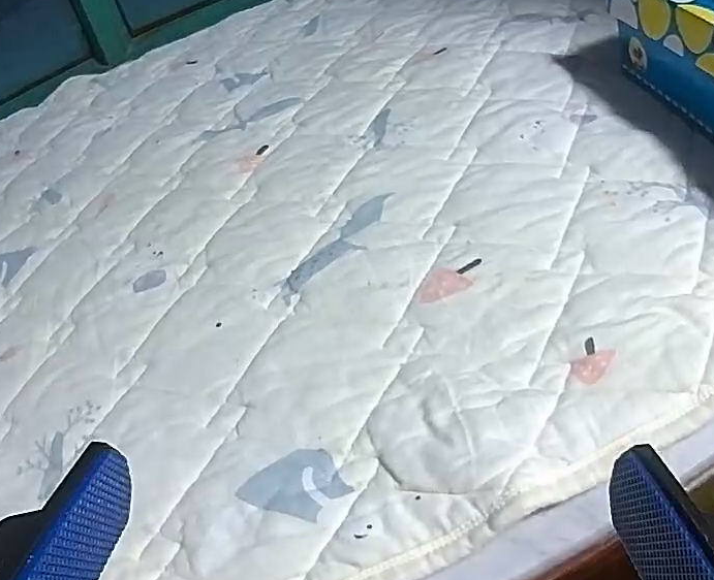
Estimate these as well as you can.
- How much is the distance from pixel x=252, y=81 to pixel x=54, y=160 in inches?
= 8.4
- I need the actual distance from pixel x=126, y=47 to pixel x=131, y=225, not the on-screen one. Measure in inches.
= 16.2
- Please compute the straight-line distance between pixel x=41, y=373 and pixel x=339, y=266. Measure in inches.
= 7.9
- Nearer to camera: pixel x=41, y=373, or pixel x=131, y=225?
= pixel x=41, y=373
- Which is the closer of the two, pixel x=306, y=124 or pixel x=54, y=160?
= pixel x=306, y=124
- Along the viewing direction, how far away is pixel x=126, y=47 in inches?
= 29.3
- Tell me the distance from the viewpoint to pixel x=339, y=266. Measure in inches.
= 14.4
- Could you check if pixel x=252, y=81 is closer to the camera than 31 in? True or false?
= True.
